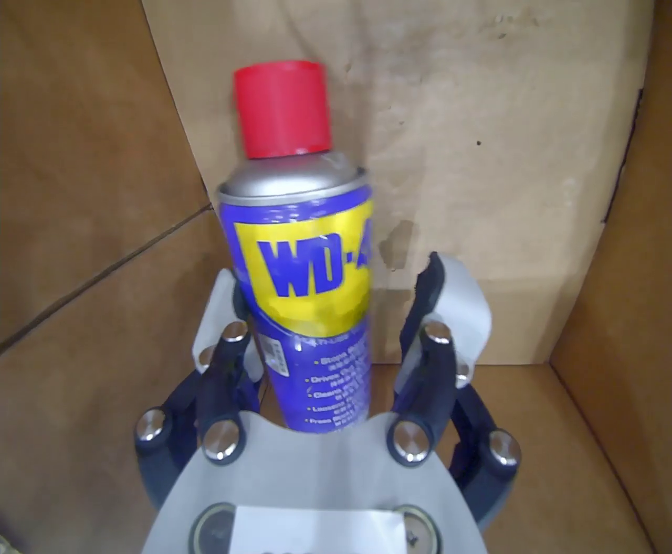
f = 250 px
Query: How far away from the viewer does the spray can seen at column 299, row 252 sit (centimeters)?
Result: 8.5
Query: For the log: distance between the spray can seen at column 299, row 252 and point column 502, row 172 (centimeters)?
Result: 10.9
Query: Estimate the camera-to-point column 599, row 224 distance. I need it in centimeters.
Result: 12.4
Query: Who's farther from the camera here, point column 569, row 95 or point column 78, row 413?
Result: point column 569, row 95
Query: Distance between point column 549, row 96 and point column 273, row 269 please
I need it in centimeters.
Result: 13.9
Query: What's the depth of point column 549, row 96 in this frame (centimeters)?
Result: 9.9
